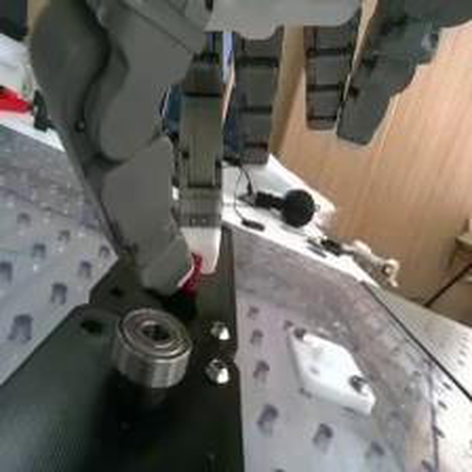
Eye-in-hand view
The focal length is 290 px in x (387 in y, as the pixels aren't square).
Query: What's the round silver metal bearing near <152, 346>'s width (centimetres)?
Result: About 2.2 cm.
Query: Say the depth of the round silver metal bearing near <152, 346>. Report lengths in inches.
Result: About 3.4 in.
